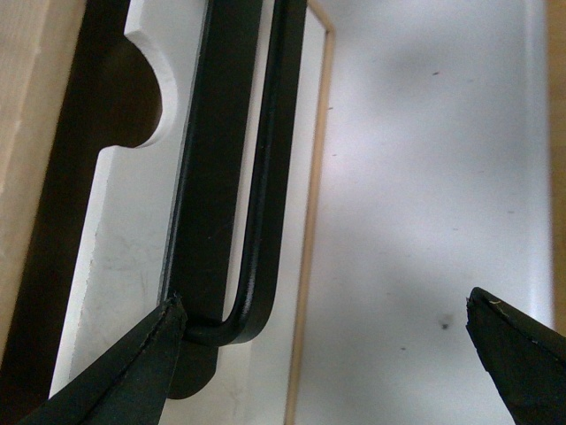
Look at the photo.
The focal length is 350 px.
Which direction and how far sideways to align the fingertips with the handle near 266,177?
1.4 cm left.
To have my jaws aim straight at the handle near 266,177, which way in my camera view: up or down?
Up.
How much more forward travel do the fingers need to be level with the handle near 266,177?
Approximately 3.1 cm.
